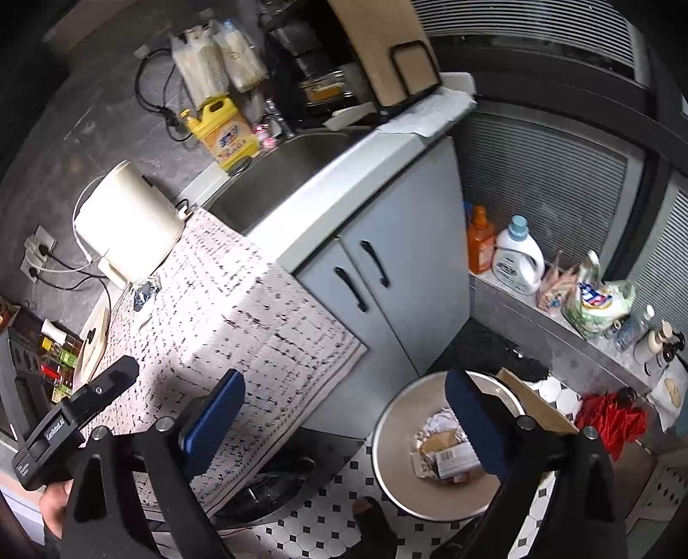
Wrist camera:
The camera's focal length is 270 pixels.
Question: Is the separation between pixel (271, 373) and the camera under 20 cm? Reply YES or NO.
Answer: NO

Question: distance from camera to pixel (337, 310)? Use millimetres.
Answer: 454 mm

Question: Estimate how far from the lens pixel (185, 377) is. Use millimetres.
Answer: 297 mm

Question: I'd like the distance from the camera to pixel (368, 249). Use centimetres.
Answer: 42.3 cm

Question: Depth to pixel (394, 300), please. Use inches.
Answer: 21.9 in

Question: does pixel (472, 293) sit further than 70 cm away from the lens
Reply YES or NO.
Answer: YES

